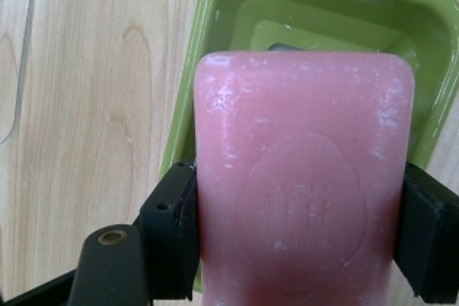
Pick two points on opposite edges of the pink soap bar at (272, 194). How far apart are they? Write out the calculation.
Real size ≈ 4.8 cm
Endpoints: (198, 194), (399, 194)
Size in pixels = 399 − 198 = 201 px
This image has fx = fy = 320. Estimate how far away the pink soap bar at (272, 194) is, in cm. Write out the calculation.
Distance from the camera = focal length × real size / size in pixels = 320 × 4.8 / 201 = 7.6 cm
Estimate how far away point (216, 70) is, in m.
0.07
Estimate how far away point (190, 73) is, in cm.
11.1
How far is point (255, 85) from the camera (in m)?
0.07
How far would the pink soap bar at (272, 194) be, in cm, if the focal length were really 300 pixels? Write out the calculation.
Distance from the camera = focal length × real size / size in pixels = 300 × 4.8 / 201 = 7.2 cm
